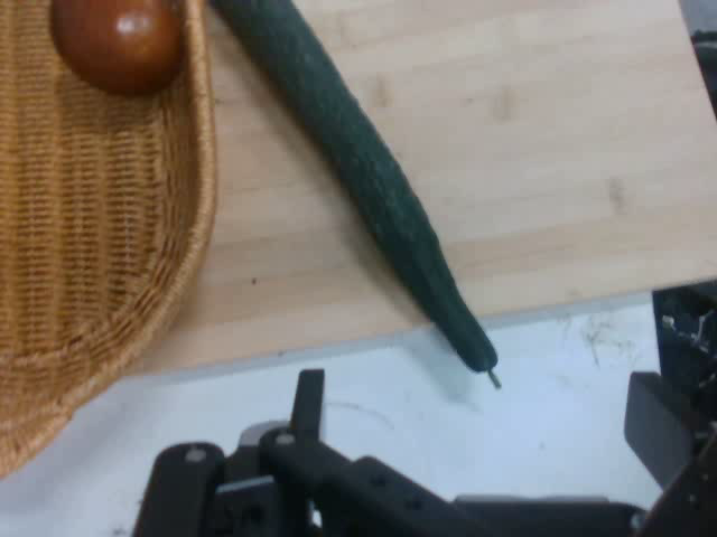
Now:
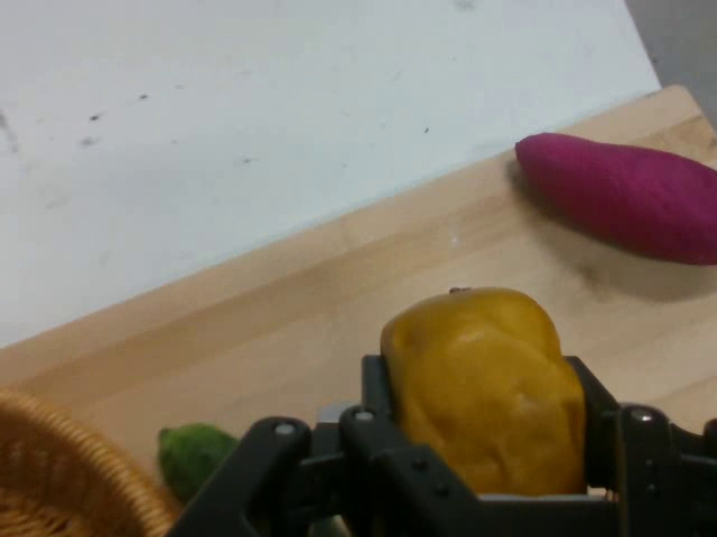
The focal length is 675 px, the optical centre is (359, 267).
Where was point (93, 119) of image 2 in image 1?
out of view
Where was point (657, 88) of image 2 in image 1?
out of view
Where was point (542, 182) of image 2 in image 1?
out of view
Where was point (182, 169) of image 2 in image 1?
out of view
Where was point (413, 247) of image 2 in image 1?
out of view
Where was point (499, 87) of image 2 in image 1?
out of view
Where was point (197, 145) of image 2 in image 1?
out of view
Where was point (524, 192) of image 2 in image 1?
out of view
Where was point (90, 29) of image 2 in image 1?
out of view
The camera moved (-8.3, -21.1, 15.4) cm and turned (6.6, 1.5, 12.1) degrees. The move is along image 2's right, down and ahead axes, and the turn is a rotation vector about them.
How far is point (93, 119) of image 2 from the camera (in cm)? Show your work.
In image 1: out of view, so can't triangulate
Depth ≈ 38.7 cm
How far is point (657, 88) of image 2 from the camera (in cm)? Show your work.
In image 1: out of view, so can't triangulate
Depth ≈ 36.7 cm
